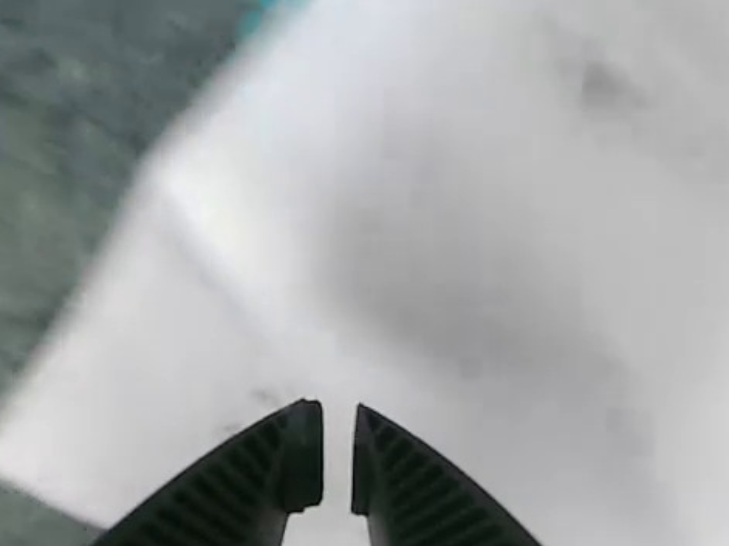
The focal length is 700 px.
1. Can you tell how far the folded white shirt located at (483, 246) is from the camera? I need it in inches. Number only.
8.1
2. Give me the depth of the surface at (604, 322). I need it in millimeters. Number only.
214
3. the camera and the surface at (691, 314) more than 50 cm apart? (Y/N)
N.
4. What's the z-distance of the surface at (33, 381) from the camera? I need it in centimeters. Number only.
21.5
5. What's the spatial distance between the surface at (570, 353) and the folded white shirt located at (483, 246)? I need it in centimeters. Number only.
4.5
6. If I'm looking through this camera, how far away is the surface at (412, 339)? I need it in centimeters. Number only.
21.5
